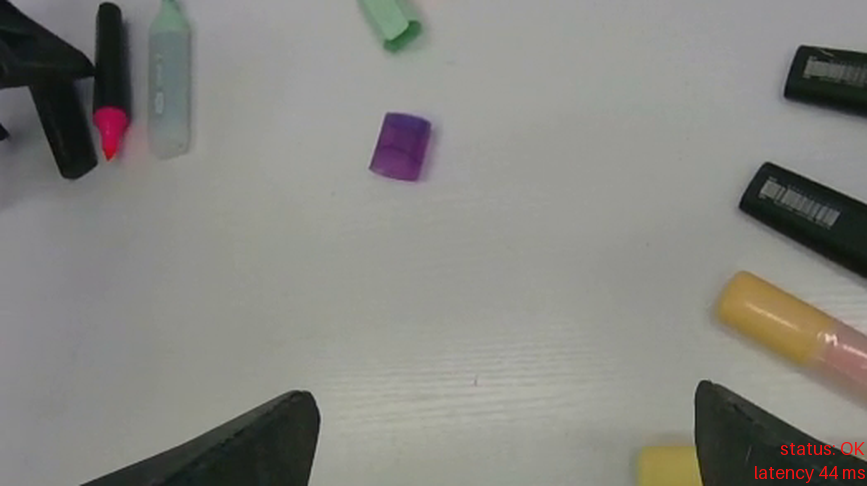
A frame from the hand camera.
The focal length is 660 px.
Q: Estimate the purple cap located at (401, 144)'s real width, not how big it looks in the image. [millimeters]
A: approx. 27 millimetres
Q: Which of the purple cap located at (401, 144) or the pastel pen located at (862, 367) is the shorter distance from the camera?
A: the pastel pen
